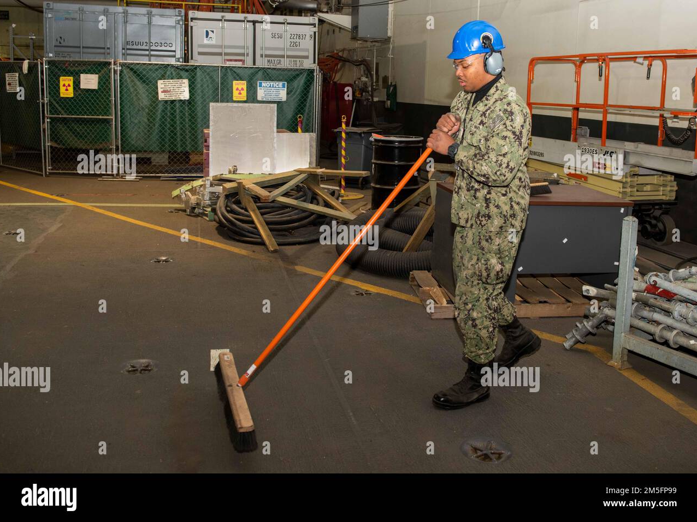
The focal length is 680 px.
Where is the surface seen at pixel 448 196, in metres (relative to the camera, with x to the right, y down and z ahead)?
(0.88, -0.57, 5.97)

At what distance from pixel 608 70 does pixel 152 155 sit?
32.8 ft

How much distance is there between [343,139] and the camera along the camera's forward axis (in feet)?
40.8

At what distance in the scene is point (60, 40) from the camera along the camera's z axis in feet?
51.1

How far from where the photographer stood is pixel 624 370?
4909 millimetres

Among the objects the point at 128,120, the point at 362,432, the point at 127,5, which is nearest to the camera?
the point at 362,432

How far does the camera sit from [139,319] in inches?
228

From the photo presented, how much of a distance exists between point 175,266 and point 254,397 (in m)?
3.44

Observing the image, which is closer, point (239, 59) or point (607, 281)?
point (607, 281)

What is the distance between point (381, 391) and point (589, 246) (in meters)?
2.43

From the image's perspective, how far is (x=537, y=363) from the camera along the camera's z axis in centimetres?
503

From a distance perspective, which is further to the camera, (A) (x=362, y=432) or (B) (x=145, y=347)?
(B) (x=145, y=347)

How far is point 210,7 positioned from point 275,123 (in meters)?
12.2

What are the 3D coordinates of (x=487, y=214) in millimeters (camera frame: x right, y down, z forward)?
(831, -281, 4062)

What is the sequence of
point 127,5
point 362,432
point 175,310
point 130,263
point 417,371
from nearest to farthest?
1. point 362,432
2. point 417,371
3. point 175,310
4. point 130,263
5. point 127,5

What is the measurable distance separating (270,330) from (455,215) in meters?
2.06

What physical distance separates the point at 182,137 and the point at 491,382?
36.2ft

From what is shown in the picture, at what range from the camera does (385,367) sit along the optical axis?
4.89 m

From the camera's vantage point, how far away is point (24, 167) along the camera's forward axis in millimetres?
15100

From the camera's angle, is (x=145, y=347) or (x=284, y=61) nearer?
(x=145, y=347)

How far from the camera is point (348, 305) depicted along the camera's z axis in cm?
629

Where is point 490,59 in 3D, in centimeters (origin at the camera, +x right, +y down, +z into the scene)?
(82, -117, 392)

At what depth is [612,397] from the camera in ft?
14.6
